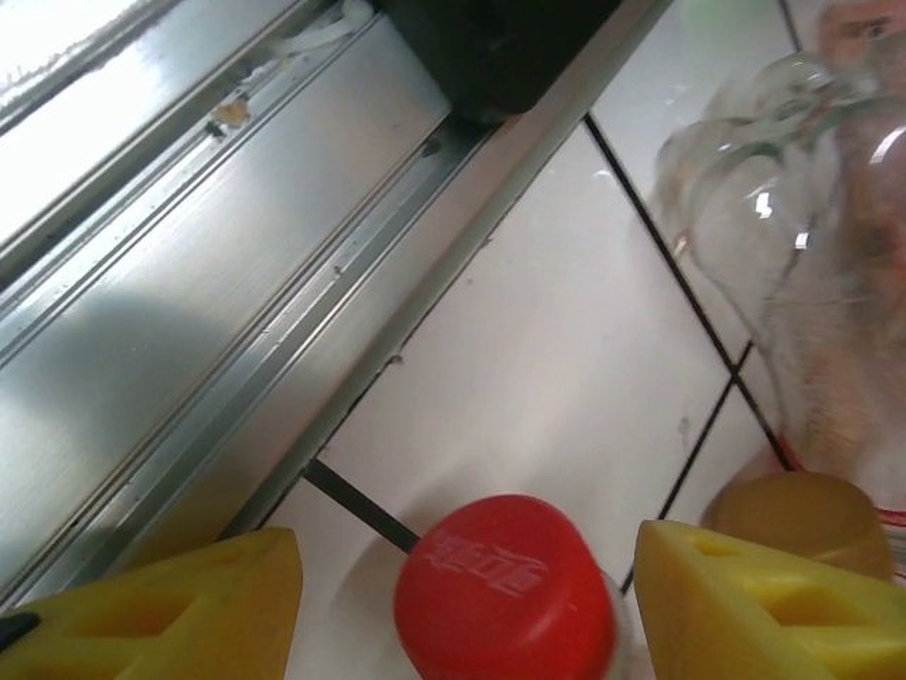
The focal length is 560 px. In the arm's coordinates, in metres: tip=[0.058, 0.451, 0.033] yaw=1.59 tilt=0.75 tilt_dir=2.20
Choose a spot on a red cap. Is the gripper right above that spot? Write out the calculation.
Red cap: pixel (501, 598)
Where the gripper would land: (465, 552)
Gap right in the image ≈ -0.008 m, ignoring height (the point only appears right of the landing spot because of the viewpoint)
Gap up in the image ≈ 0.002 m
Image right, in the arm's axes = (cos(yaw), sin(yaw)) = (cos(1.59), sin(1.59)) = (-0.019, 1.000)
Image up, in the arm's axes = (-sin(yaw), cos(yaw)) = (-1.000, -0.019)
Move = gap right · image right + gap up · image up = -0.008 · (-0.019, 1.000) + 0.002 · (-1.000, -0.019) = (-0.002, -0.008) m
New position = tip + move = (0.058, 0.451) + (-0.002, -0.008) = (0.056, 0.443) m
Distance to move = √((-0.002)² + (-0.008)²) = 0.008 m
Lined up (within 0.02 m)? 0.008 < 0.02, so yes
